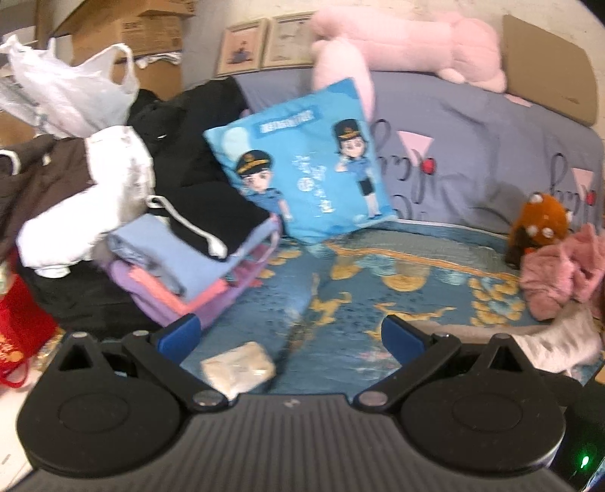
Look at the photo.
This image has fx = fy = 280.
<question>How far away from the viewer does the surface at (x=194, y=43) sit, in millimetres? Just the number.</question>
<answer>1035</answer>
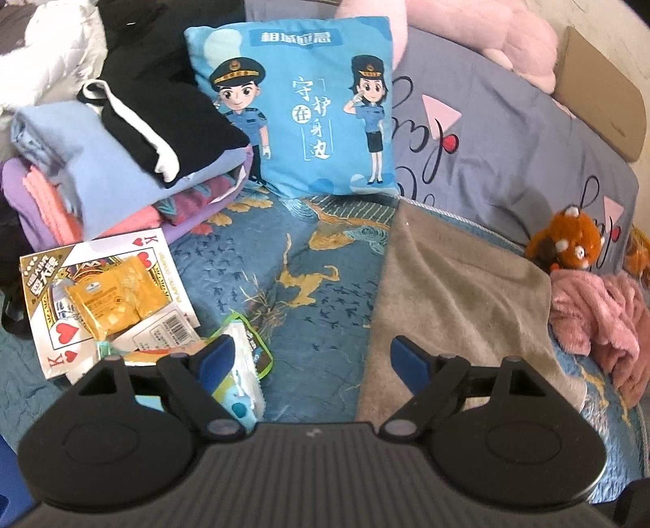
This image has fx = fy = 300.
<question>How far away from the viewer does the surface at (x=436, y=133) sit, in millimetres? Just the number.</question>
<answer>632</answer>
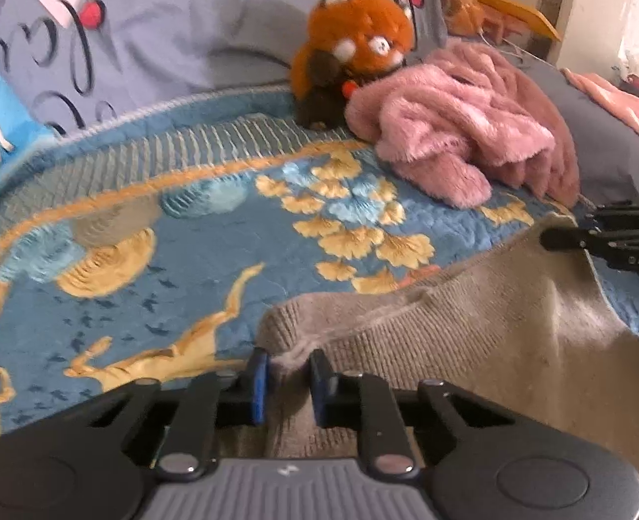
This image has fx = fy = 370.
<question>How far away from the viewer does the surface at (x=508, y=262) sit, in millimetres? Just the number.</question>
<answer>263</answer>
